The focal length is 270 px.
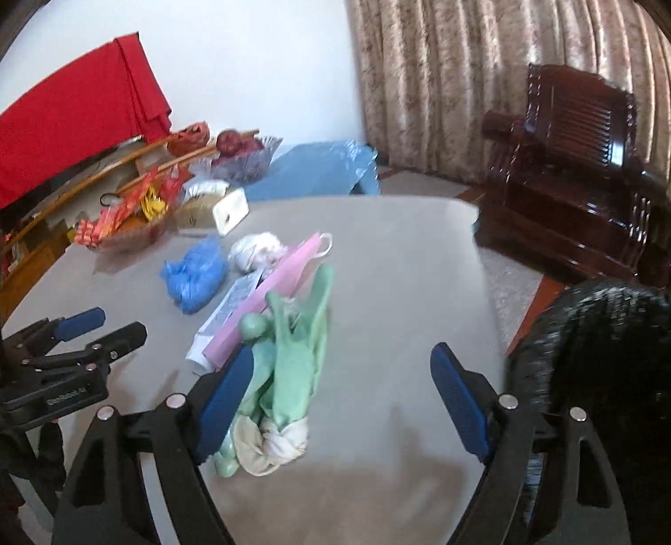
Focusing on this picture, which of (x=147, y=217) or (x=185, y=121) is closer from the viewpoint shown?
(x=147, y=217)

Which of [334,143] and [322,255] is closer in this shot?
[322,255]

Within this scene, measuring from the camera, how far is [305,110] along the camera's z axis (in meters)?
1.885

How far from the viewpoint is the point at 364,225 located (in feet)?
1.235

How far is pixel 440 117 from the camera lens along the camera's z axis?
5.425ft

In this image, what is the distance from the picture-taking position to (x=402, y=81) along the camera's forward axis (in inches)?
65.42

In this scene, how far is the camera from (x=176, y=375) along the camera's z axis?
0.685 ft

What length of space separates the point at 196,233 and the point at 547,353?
19.76 inches

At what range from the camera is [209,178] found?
1.848 ft

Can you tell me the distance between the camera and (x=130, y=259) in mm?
428

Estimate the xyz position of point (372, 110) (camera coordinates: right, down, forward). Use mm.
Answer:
(322, -1447, 2092)

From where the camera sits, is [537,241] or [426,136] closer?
[537,241]

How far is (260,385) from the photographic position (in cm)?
15.1

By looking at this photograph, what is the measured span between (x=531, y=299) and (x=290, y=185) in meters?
0.916

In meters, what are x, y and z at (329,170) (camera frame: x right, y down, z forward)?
(-0.016, -0.268, 0.674)

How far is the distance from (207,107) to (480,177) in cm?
193.3

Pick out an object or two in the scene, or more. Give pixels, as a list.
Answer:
- black-lined bin (606,364)
- armchair (575,174)

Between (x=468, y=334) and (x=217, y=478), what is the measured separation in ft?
0.746
